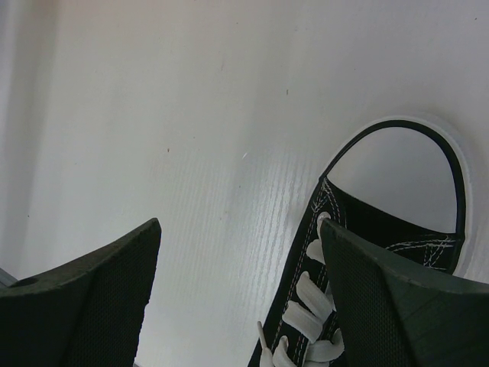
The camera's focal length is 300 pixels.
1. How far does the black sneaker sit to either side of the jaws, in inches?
3.1 inches to the right
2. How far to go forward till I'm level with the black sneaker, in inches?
0.6 inches
